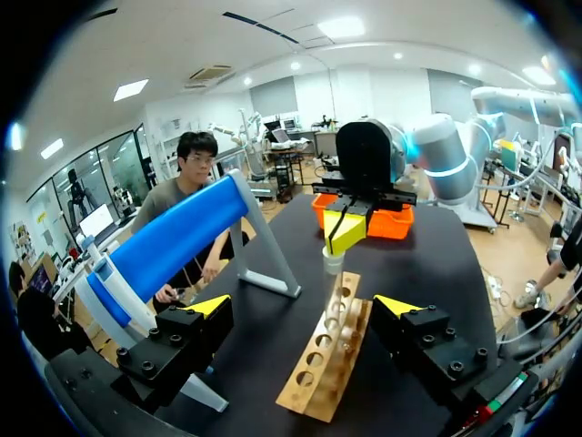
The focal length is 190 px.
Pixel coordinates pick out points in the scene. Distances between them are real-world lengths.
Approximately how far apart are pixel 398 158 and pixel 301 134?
5250 millimetres

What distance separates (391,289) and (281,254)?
0.247 m

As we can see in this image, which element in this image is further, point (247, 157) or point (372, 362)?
point (247, 157)

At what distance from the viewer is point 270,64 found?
9.672 feet

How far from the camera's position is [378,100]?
148.47 inches

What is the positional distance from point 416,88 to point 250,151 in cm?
430.7

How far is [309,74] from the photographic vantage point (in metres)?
4.151

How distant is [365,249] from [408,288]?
16.4cm

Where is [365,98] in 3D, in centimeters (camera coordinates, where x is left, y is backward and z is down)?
(-163.6, -388.4, -324.1)

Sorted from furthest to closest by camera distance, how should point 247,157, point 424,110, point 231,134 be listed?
point 424,110 > point 247,157 > point 231,134

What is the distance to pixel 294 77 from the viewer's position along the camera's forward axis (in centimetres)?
435.5

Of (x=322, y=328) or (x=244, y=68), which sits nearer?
(x=322, y=328)

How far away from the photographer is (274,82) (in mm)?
4627

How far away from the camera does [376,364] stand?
242 mm

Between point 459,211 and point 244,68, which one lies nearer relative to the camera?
point 459,211

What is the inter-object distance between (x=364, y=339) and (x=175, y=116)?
517.6cm

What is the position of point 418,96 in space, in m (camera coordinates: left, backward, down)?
(-2.935, -3.283, -3.229)

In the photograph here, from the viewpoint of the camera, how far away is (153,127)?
2.923 m

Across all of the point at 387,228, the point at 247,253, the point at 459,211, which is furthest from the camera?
the point at 459,211

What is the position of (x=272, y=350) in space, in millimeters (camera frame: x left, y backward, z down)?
(50, -296, 221)

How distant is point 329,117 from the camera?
4688 mm

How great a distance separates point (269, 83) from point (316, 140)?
9.954ft

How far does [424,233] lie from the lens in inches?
19.95
